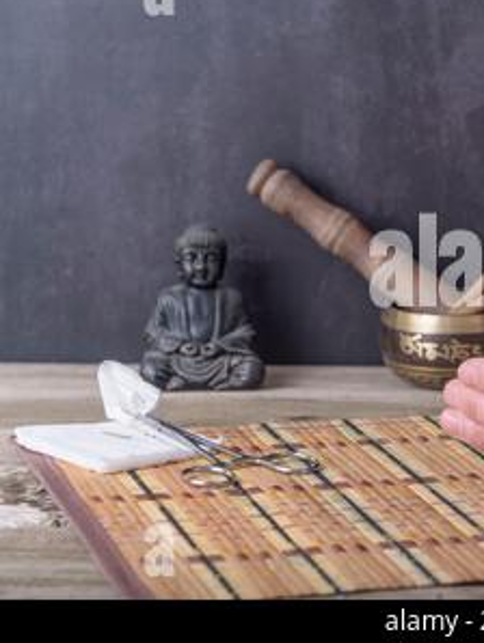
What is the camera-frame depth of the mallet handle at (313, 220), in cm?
214.1
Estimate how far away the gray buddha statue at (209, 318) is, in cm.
207.0
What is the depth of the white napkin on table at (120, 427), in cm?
168.4
